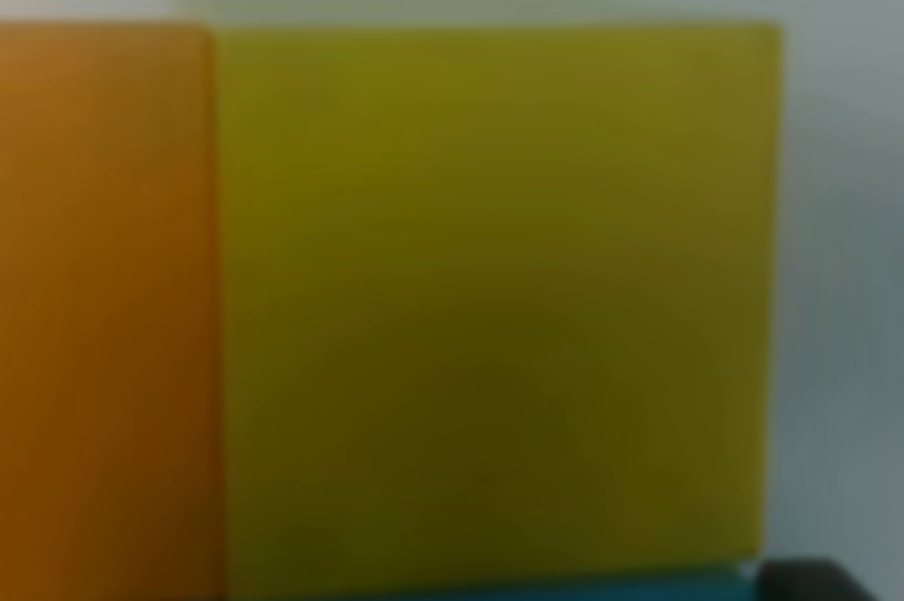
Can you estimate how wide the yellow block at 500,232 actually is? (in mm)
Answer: roughly 38 mm
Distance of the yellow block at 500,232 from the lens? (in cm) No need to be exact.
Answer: Maybe 11 cm.
